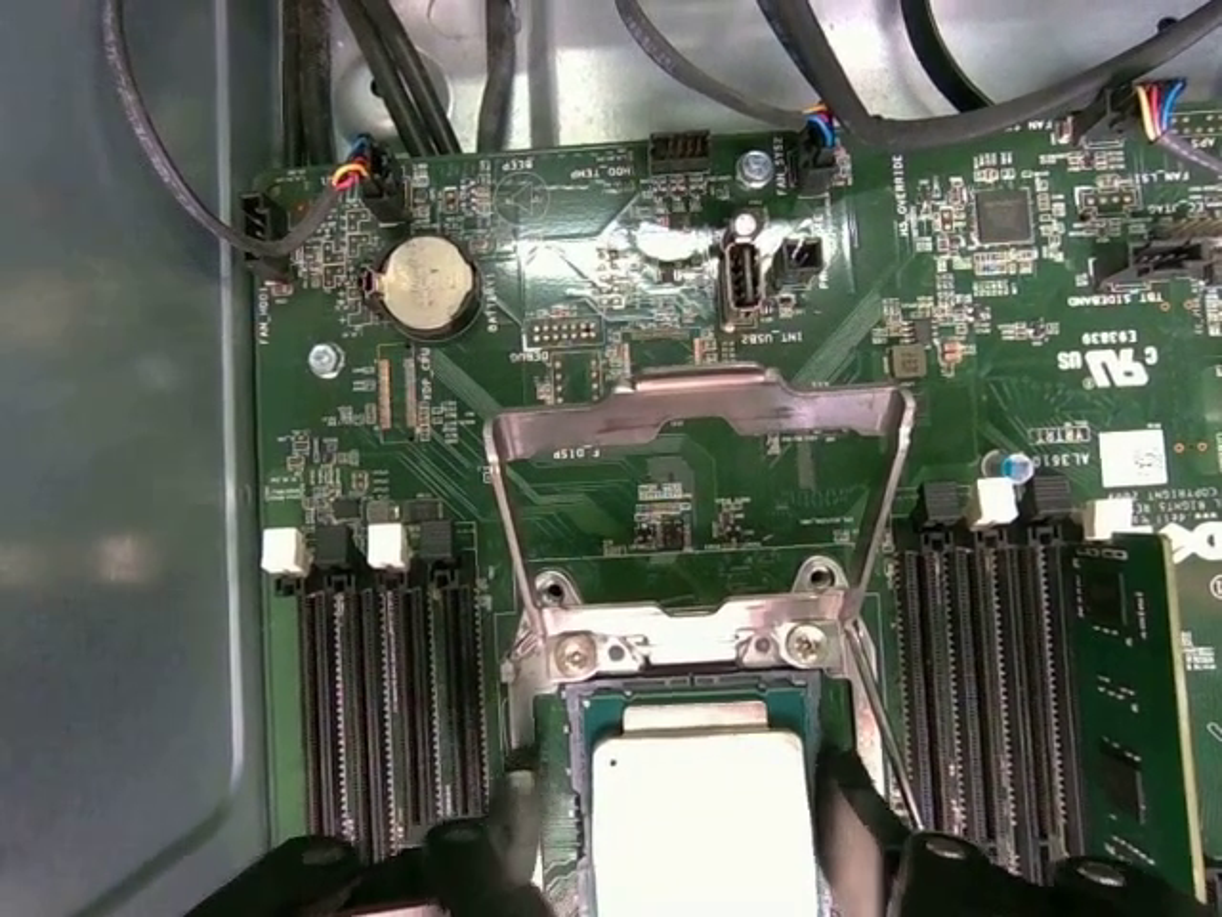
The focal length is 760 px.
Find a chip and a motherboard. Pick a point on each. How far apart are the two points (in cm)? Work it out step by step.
Chip: at (1003, 209), depth ≈ 15.9 cm
Motherboard: at (1020, 277), depth ≈ 15.8 cm
Offset across the image ≈ 1.5 cm
Depth offset = 15.9 - 15.8 = 0.1 cm
Straight-line distance = √(offset across the image² + depth offset²) = √(1.5² + 0.1²) = 1.5 cm
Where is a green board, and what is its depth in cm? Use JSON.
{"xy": [965, 253], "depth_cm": 15.9}
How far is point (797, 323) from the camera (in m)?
0.160
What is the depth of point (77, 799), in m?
0.110
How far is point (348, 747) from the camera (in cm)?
15.6
